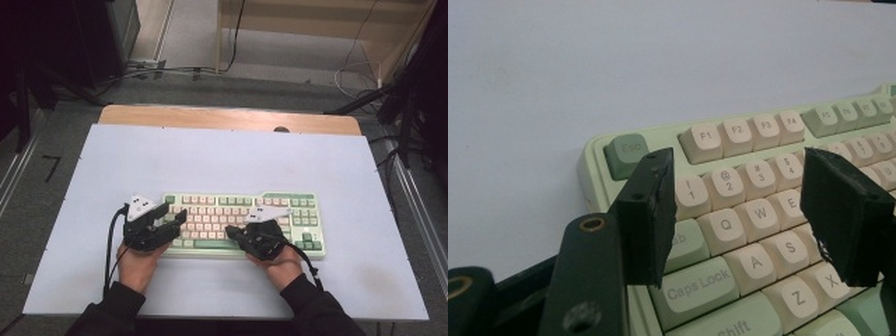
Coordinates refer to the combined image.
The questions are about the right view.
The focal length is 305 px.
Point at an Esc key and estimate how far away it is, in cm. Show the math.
Location: (626, 151)
Opposite edges: (606, 162), (647, 148)
Size in the image = √((647 - 606)² + (162 - 148)²) = 43 px
Real size ≈ 2.0 cm
Distance from the camera = focal length × real size / size in the image = 305 × 2.0 / 43 = 14.2 cm
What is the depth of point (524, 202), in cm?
14.9
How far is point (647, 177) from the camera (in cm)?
8.1
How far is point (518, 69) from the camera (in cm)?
20.6
